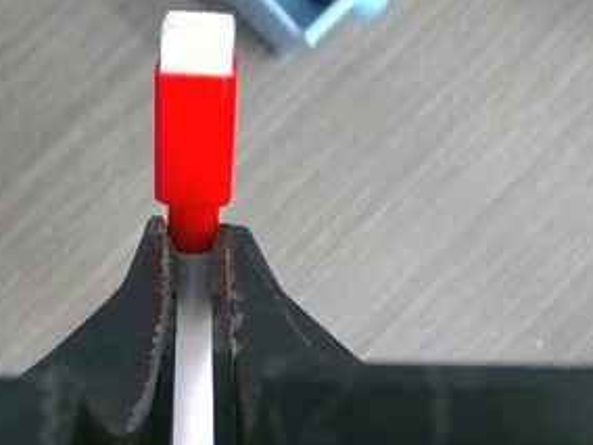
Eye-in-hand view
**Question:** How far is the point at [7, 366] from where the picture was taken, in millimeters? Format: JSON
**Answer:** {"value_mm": 334}

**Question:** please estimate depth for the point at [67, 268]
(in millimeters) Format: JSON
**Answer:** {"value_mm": 335}

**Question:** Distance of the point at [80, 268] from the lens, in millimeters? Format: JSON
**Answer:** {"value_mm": 336}

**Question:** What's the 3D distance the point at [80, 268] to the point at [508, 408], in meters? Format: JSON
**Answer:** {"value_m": 0.316}

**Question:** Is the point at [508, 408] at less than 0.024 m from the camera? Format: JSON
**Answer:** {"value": false}

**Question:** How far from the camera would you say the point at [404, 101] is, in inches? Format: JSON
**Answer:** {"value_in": 14.1}

